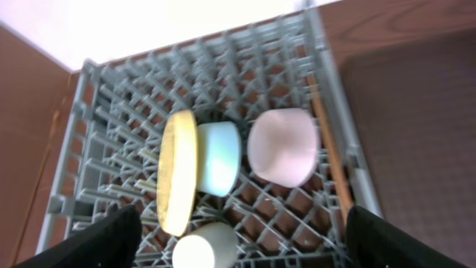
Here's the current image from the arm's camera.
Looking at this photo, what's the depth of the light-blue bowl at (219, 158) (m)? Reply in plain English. The camera is separated from the light-blue bowl at (219, 158) by 0.328 metres.
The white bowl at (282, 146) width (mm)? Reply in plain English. The real width of the white bowl at (282, 146) is roughly 102 millimetres.
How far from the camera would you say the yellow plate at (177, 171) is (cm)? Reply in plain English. The distance from the camera to the yellow plate at (177, 171) is 28.5 centimetres.
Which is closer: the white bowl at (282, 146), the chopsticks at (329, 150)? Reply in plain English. Checking the white bowl at (282, 146) against the chopsticks at (329, 150), the one with less depth is the white bowl.
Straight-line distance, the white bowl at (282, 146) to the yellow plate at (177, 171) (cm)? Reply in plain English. Straight-line distance, the white bowl at (282, 146) to the yellow plate at (177, 171): 13.5 centimetres.
